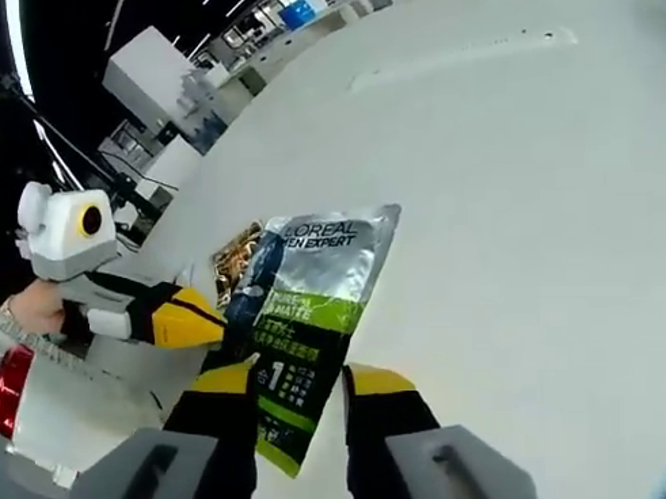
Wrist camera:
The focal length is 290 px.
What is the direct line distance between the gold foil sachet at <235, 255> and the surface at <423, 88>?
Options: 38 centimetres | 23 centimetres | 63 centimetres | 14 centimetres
23 centimetres
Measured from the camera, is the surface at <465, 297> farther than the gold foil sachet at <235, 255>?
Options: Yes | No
No
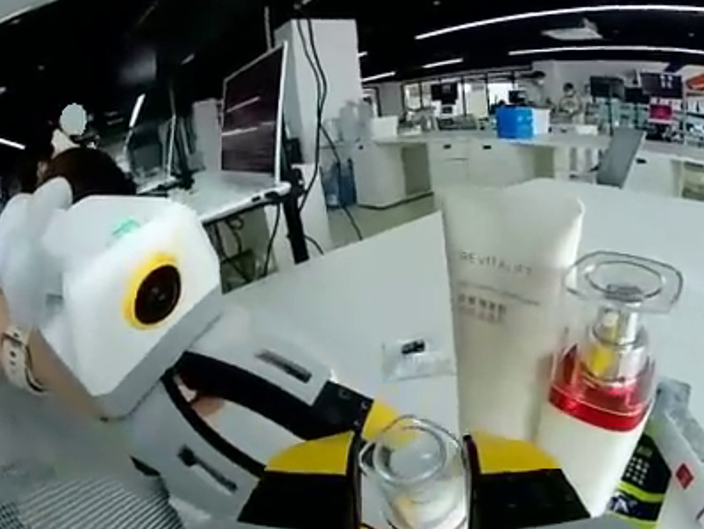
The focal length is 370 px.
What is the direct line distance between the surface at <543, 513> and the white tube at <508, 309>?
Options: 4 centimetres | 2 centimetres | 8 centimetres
8 centimetres
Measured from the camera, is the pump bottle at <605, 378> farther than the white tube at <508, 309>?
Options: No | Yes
No
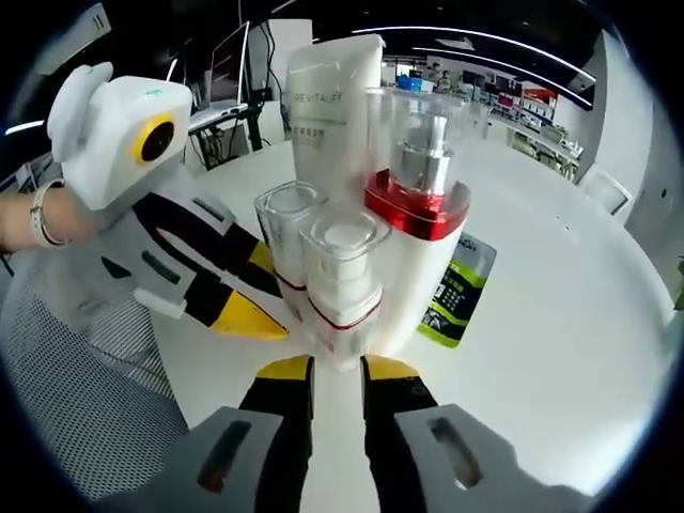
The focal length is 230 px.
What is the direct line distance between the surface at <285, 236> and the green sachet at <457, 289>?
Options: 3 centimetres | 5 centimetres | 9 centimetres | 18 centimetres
18 centimetres
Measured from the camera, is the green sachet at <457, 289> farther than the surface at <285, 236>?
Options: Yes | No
Yes
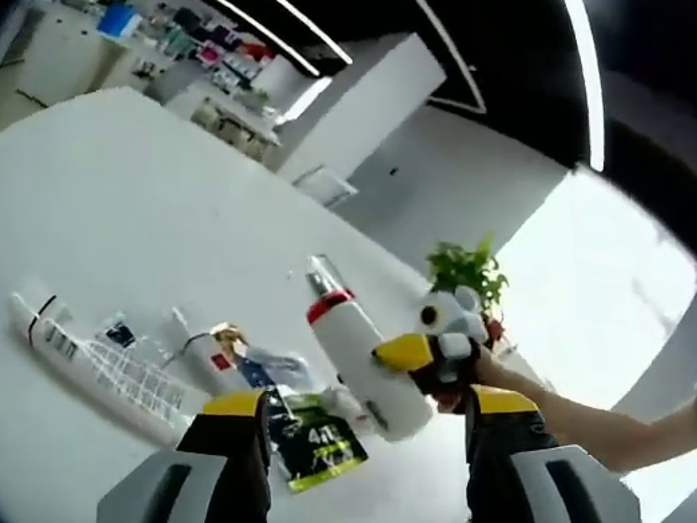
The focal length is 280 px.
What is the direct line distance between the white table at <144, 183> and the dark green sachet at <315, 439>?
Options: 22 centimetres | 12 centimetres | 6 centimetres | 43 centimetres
43 centimetres
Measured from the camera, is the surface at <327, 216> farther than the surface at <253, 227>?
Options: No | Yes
Yes
